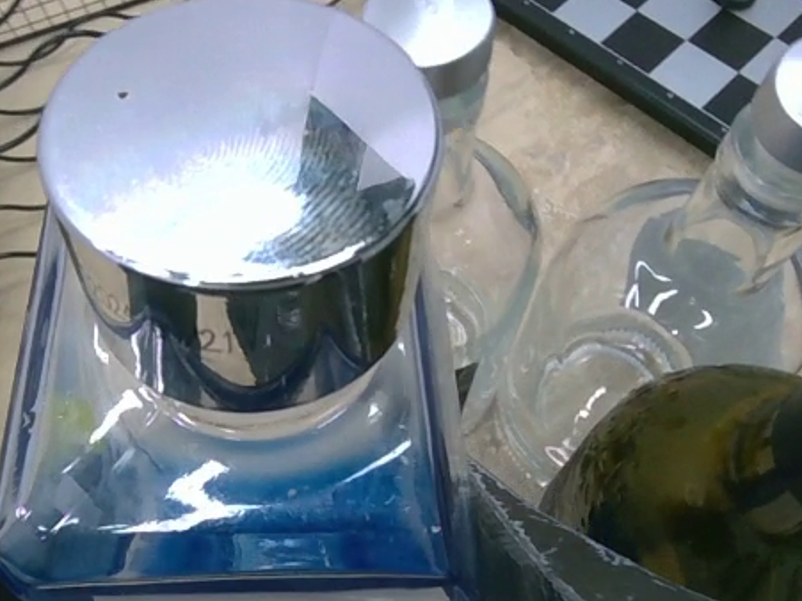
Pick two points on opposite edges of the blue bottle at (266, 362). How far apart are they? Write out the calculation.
Real size ≈ 5.1 cm
Edge pixels: (20, 362), (449, 362)
Size in the image = 449 - 20 = 429 px
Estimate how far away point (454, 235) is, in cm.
25.0
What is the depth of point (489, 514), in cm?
10.6
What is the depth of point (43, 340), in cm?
8.9
